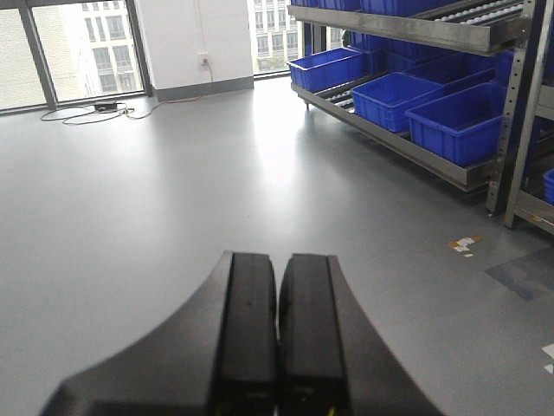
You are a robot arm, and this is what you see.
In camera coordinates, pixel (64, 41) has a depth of 340 cm.
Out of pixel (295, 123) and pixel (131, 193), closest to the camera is pixel (131, 193).
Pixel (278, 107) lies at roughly 330 cm from the camera.
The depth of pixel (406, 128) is 206 cm.
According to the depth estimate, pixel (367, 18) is 208 cm from the camera.
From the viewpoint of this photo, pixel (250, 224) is 184 cm away.
